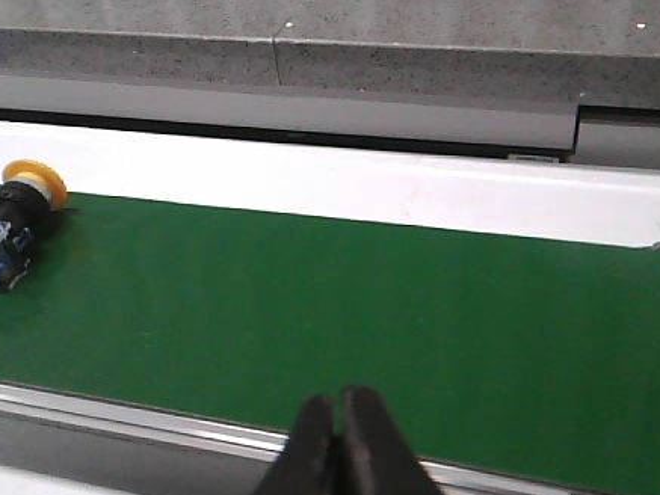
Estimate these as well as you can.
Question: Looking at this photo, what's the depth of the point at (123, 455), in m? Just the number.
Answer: 0.354

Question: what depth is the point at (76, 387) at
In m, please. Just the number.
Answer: 0.339

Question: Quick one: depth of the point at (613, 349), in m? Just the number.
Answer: 0.327

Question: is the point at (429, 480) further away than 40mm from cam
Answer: Yes.

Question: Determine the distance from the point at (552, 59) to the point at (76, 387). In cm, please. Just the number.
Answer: 36.5

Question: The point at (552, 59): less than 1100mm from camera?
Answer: Yes.

